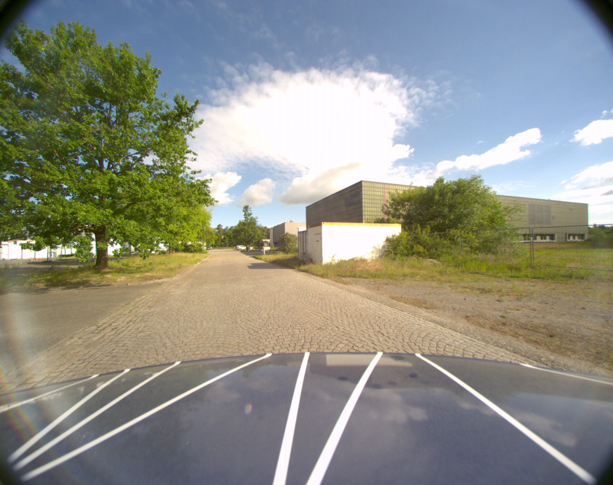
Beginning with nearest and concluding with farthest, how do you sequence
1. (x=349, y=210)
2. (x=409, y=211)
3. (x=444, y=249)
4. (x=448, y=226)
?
(x=444, y=249) → (x=448, y=226) → (x=409, y=211) → (x=349, y=210)

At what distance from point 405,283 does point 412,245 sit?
7.31 metres

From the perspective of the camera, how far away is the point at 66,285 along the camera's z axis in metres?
8.75

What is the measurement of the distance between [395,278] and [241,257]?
78.5 ft

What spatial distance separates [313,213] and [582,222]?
221 ft

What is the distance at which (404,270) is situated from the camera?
9747 millimetres

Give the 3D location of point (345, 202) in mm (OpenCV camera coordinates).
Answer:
(6194, -6932, 35251)

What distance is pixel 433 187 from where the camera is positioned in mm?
17002

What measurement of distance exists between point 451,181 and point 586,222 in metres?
67.9

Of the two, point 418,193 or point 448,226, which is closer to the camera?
point 448,226

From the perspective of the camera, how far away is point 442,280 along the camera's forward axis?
8652 millimetres

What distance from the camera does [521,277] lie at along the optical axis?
8.57 metres

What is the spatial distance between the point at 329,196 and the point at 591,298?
36295 mm

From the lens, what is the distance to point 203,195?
1236 centimetres

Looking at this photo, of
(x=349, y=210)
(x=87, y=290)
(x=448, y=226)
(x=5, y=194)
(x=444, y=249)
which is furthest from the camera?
(x=349, y=210)

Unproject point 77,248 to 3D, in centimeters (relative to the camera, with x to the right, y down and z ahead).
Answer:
(-770, 11, 721)

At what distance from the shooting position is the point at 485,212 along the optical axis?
587 inches

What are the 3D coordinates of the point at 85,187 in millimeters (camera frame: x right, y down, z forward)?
(-7909, -2023, 7665)

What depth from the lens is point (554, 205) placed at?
48.8 m

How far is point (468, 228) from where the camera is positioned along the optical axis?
1798 cm

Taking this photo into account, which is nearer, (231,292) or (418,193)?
(231,292)

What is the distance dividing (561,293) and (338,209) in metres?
32.0

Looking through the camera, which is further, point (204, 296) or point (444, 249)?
point (444, 249)
